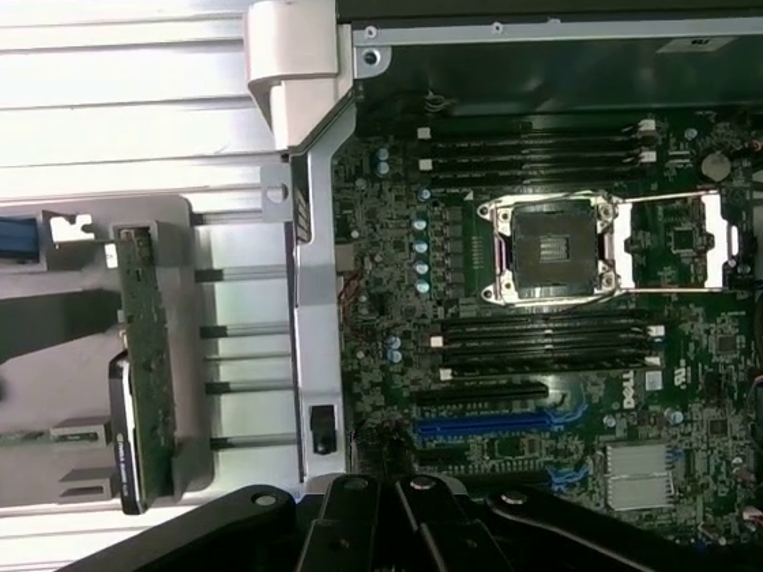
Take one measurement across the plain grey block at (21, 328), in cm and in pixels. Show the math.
Real size ≈ 2.8 cm
Edges: (18, 297), (24, 354)
Apparent size = √((24 − 18)² + (354 − 297)²) = 57 px
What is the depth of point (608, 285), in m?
0.359
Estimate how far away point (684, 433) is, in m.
0.370
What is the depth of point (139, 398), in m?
0.300
